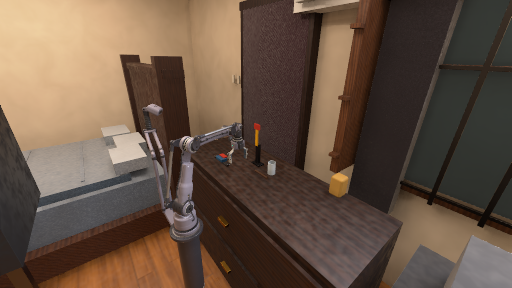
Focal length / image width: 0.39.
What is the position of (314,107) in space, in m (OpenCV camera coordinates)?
(0.534, -0.333, 1.913)

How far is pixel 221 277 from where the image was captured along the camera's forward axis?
177.5 centimetres

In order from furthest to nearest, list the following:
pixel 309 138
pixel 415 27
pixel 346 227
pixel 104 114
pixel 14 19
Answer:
pixel 104 114 → pixel 14 19 → pixel 309 138 → pixel 415 27 → pixel 346 227

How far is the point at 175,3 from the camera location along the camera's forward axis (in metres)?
3.236

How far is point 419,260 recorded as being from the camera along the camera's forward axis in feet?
2.910

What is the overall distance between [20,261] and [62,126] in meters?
2.838

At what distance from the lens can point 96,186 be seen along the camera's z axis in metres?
1.827

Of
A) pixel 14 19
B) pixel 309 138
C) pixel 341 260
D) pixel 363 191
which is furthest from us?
pixel 14 19

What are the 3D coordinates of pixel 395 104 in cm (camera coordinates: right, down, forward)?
(85.1, -24.1, 127.8)

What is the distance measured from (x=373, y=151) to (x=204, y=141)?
1.143 metres

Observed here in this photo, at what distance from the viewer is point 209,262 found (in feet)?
6.236

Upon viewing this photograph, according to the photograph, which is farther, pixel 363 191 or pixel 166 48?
pixel 166 48

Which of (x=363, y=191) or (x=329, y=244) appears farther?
(x=363, y=191)

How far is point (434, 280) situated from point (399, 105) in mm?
901

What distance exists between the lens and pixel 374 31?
1247 mm

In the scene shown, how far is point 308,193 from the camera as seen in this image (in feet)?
4.289

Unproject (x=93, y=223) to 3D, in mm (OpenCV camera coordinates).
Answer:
(-1435, 702, 1850)

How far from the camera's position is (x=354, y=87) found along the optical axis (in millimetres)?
1308

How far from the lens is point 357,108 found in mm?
1420

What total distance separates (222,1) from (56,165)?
8.518 feet

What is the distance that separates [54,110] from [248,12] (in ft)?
9.209

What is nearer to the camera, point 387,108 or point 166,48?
point 387,108

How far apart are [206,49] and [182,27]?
25.00 inches
